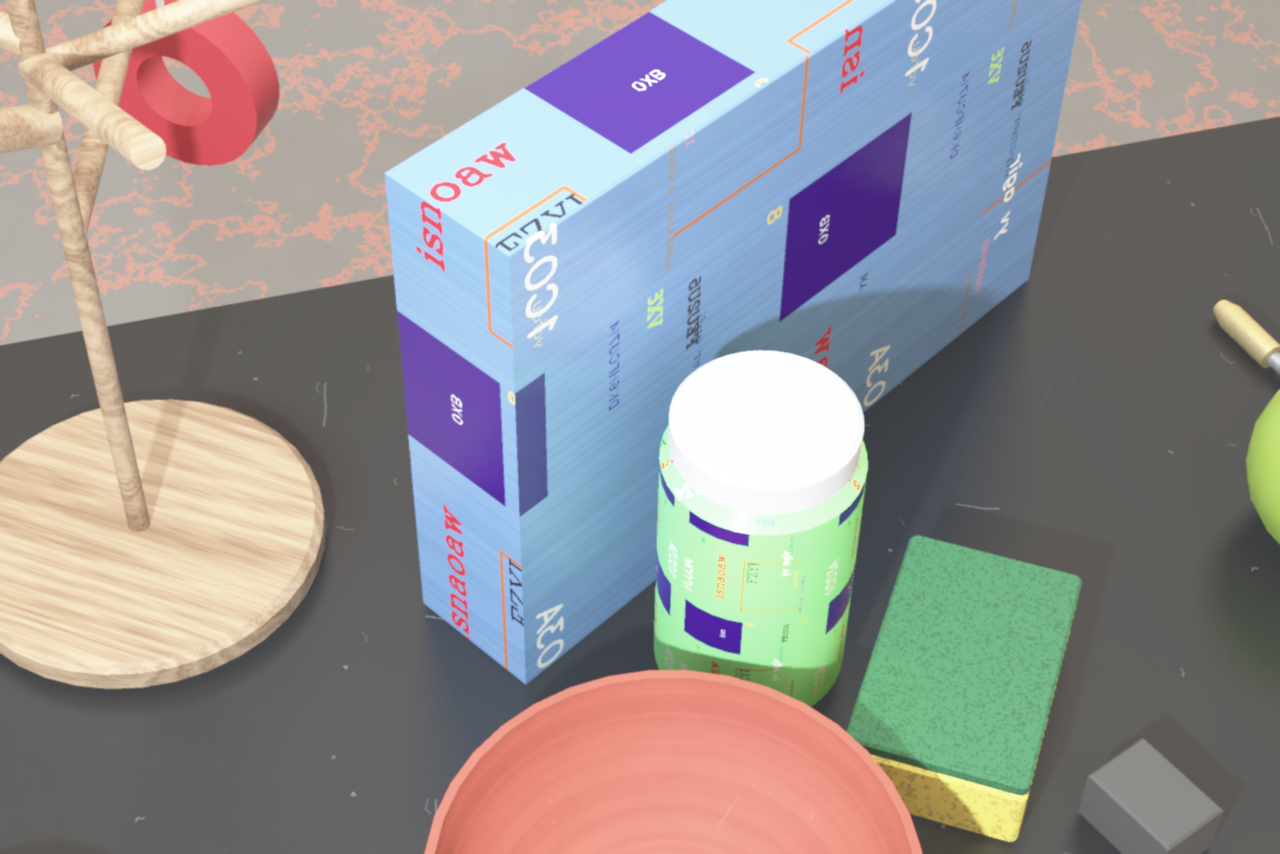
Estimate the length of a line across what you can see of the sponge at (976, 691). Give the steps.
Physical size: about 6.2 cm
Edge pixels: (869, 664), (1049, 710)
Apparent size = sqrt((1049 - 869)^2 + (710 - 664)^2) = 186 px
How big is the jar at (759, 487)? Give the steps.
Physical size: about 11.3 cm
Edge pixels: (735, 677), (777, 352)
Apparent size = sqrt((777 - 735)^2 + (677 - 352)^2) = 328 px
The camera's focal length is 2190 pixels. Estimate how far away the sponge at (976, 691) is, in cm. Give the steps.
Distance from the camera = focal length * physical size / apparent size = 2190 * 6.2 / 186 = 73.0 cm
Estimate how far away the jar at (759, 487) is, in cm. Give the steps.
Distance from the camera = focal length * physical size / apparent size = 2190 * 11.3 / 328 = 75.4 cm
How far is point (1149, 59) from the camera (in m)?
2.386
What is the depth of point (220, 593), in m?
0.792
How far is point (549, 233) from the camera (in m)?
0.644
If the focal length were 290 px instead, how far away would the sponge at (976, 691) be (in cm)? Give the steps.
Distance from the camera = focal length * physical size / apparent size = 290 * 6.2 / 186 = 9.7 cm
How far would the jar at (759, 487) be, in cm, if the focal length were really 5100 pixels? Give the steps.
Distance from the camera = focal length * physical size / apparent size = 5100 * 11.3 / 328 = 175.7 cm
